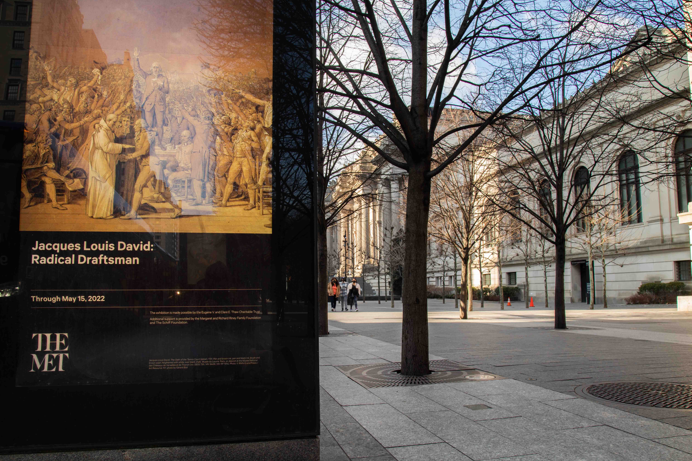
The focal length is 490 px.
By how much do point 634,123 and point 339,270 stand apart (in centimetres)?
5257

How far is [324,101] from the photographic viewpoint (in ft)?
47.1

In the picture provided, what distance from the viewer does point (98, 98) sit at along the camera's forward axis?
3.29 m

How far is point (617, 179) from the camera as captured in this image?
111 feet

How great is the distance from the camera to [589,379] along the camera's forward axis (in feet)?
23.2

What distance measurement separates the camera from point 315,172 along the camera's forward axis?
3.52 m

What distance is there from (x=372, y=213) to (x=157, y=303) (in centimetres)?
7599

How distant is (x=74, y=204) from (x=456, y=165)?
2096cm

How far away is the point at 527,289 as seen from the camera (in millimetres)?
36475

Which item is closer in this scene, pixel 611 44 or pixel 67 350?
pixel 67 350

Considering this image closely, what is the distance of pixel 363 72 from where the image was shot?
8211mm

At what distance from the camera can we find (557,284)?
15094 millimetres

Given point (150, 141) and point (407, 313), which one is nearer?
point (150, 141)

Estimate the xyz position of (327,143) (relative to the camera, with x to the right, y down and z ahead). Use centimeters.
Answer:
(-55, -259, 1471)

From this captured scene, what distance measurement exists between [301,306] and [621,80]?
8767 mm

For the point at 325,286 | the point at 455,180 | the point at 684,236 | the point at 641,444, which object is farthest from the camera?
the point at 684,236

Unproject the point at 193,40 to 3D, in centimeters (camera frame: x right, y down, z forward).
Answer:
(-105, -131, 342)

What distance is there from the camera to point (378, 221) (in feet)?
170

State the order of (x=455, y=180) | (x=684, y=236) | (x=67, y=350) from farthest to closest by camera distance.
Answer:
(x=684, y=236) > (x=455, y=180) > (x=67, y=350)

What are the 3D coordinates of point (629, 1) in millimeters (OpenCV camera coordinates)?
(4554, -3688, 7935)

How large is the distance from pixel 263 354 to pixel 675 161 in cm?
996

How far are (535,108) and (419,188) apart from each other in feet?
10.4

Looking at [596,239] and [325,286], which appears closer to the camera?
[325,286]
